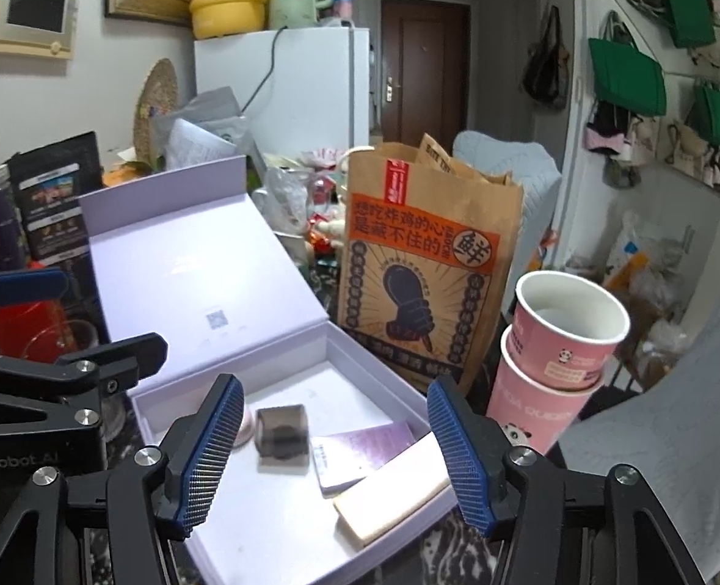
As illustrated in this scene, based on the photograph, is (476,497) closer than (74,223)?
Yes

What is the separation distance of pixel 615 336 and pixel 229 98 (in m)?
0.633

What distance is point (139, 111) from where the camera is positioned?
540 mm

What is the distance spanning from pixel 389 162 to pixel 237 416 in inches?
9.77

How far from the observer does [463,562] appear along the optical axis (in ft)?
0.762

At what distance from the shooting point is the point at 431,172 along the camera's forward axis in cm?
28.9

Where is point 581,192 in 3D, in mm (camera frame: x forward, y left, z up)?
(1699, -1185, 516)

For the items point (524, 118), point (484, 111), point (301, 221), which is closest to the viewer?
point (301, 221)

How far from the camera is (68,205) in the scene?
347mm

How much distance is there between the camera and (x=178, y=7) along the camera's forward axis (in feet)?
2.464

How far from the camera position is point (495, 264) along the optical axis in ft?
0.974

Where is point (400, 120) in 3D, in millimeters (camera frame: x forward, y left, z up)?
(3591, -436, 1770)

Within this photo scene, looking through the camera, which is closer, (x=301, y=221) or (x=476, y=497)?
(x=476, y=497)

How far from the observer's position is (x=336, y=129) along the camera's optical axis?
0.996 m

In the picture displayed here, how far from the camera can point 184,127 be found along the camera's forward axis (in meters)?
0.562

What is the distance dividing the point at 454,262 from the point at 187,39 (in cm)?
119.3

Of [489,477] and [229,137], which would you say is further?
[229,137]

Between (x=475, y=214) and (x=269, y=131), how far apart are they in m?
0.880

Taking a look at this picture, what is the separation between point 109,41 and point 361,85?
0.681m

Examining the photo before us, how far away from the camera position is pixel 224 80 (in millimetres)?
898

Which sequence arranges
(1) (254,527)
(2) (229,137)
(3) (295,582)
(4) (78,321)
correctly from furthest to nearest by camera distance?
(2) (229,137), (4) (78,321), (1) (254,527), (3) (295,582)

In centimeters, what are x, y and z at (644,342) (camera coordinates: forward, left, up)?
(123.8, -119.7, -21.6)

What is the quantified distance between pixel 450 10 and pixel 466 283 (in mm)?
3950
